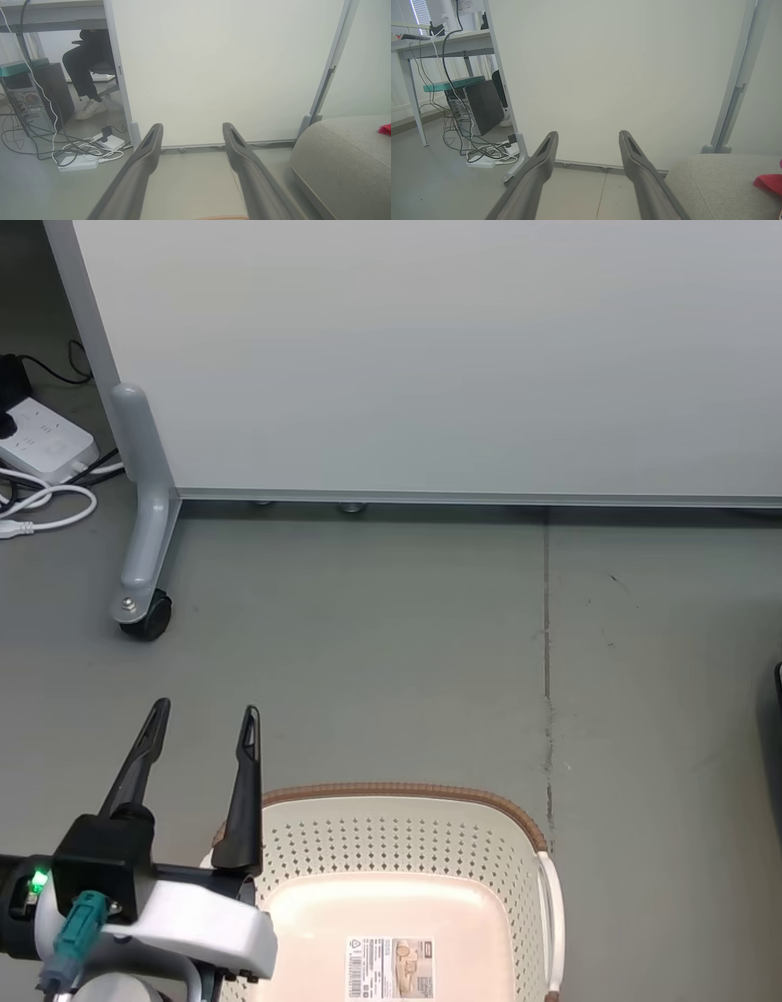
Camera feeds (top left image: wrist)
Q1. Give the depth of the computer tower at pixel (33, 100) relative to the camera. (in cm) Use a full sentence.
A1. The distance from the camera to the computer tower at pixel (33, 100) is 86.9 cm.

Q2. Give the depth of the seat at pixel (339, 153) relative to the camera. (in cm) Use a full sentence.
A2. The distance from the camera to the seat at pixel (339, 153) is 41.4 cm.

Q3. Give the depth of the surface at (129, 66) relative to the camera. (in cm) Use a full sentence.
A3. The distance from the camera to the surface at (129, 66) is 59.1 cm.

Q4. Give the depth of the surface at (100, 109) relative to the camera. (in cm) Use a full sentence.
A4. The distance from the camera to the surface at (100, 109) is 137.3 cm.

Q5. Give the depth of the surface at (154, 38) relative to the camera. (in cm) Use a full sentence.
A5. The distance from the camera to the surface at (154, 38) is 55.4 cm.

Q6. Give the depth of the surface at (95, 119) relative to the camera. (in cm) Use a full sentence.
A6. The distance from the camera to the surface at (95, 119) is 121.8 cm.

